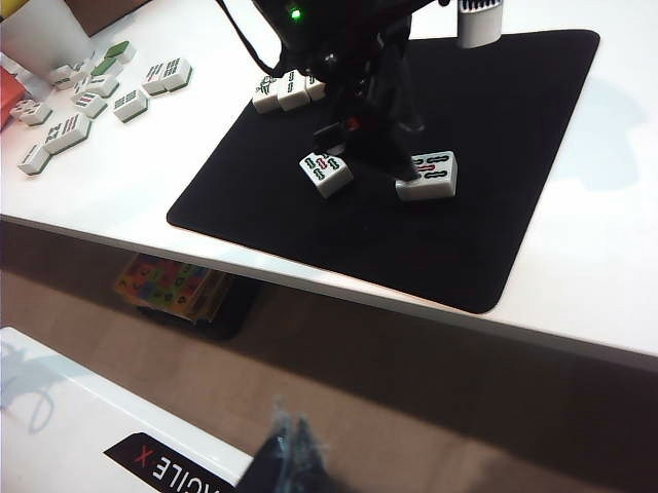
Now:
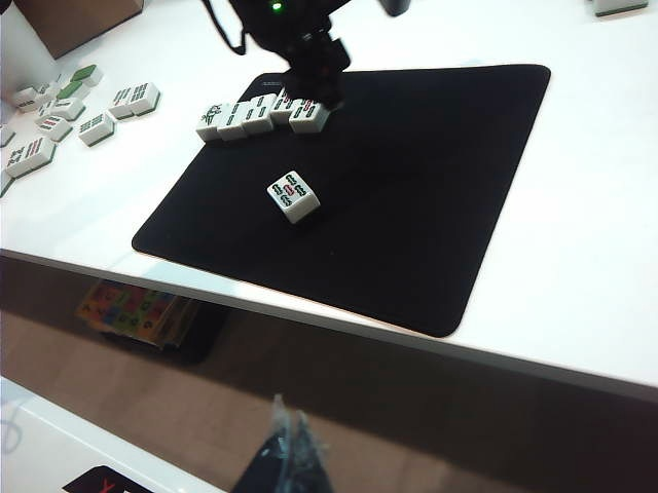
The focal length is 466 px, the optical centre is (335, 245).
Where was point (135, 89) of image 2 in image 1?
[167, 65]
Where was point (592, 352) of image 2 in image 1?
[641, 331]
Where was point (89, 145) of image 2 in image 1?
[124, 121]
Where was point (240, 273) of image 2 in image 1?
[272, 248]
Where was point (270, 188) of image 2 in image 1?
[303, 162]
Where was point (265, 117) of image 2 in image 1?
[299, 91]
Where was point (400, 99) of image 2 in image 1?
[437, 68]
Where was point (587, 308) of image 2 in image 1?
[636, 285]
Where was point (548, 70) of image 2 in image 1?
[597, 35]
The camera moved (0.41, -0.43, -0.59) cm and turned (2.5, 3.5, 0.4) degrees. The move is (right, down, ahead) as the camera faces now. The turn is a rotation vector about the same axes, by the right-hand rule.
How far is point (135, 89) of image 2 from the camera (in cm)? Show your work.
In image 1: (167, 65)
Lens distortion: small
Corrected for the turn = (167, 65) rotated by (-2.5, -3.5, -0.4) degrees = (136, 85)
Disparity in y = 85 − 89 = -4 px, too small to triangulate
Depth ≈ 68.6 cm
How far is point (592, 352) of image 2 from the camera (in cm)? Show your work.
In image 1: (641, 331)
Lens distortion: small
Corrected for the turn = (641, 331) rotated by (-2.5, -3.5, -0.4) degrees = (605, 347)
Disparity in x = 605 − 592 = 13 px
Pixels from centre = 605 − 335 = 270 px
Depth = (focal length × move right − pixels from centre × move ahead) / disparity = (466 × 0.41 − 270 × (-0.59)) / 13 = (191.06 − (-159.3)) / 13 = 350.36 / 13 = 27.0 cm
